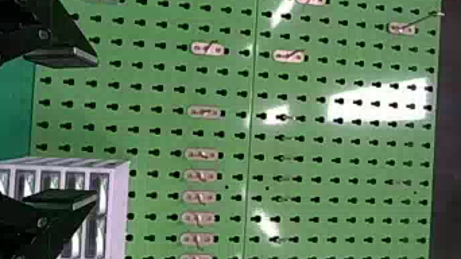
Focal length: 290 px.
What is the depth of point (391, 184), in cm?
74.7
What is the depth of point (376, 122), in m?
0.743
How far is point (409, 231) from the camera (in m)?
0.745
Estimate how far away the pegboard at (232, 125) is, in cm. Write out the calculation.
Real size ≈ 98.1 cm
Endpoints: (34, 125), (433, 125)
Apparent size = 433 - 34 = 399 px
Distance from the camera = focal length · real size / apparent size = 290 · 98.1 / 399 = 71.3 cm
